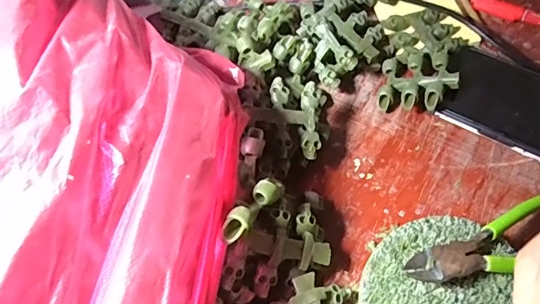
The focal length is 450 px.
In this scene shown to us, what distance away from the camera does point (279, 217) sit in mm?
266

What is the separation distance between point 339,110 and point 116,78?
0.180 m

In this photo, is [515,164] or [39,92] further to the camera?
[515,164]

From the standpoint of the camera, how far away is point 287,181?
1.051ft

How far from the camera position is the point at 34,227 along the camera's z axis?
182mm

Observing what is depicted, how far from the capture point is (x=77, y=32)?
247mm

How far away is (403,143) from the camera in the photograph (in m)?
0.340

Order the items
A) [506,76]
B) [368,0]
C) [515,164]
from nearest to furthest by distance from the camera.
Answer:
[515,164], [506,76], [368,0]

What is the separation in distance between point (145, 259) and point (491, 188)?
0.784 ft

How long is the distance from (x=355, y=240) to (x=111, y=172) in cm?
16.2

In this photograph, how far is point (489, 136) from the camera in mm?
324

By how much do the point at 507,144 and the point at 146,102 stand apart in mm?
252

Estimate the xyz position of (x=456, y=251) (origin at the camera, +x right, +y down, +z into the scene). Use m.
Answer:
(0.109, 0.058, 0.244)

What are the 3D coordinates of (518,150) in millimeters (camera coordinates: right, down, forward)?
(188, -2, 317)

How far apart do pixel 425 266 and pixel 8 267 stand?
19.5 cm

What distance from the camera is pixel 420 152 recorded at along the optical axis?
1.087 ft

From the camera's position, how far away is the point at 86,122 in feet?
0.705

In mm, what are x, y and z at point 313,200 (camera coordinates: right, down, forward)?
(31, 33, 303)

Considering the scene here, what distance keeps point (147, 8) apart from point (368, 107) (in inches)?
8.47

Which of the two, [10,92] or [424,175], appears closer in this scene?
[10,92]

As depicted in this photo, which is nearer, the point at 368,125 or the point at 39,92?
the point at 39,92

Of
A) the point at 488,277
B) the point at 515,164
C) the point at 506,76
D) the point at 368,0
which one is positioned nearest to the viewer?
the point at 488,277

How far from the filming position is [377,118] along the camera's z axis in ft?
1.166
